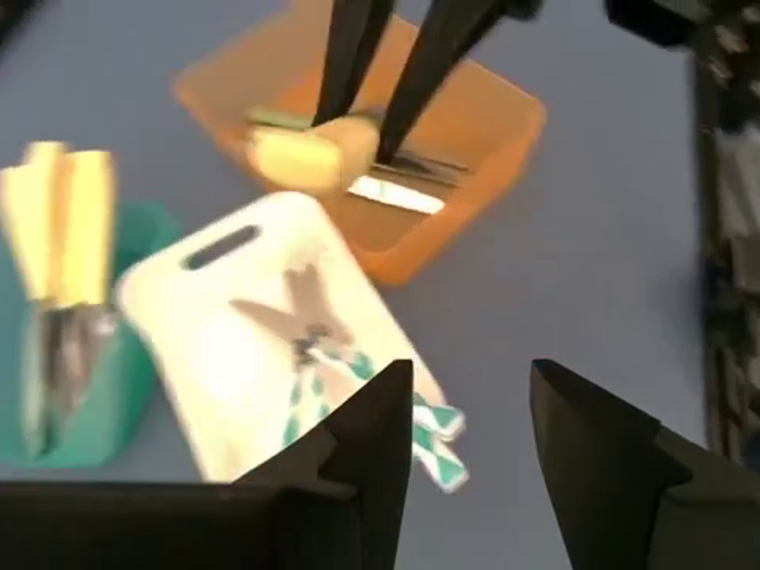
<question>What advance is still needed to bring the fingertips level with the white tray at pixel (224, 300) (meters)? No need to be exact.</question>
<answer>Roughly 0.24 meters.</answer>
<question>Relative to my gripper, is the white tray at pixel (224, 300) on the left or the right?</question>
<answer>I'm going with left.</answer>
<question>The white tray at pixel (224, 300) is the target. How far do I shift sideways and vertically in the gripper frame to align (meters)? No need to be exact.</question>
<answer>You'd move 0.15 meters to the left and 0.07 meters down.</answer>
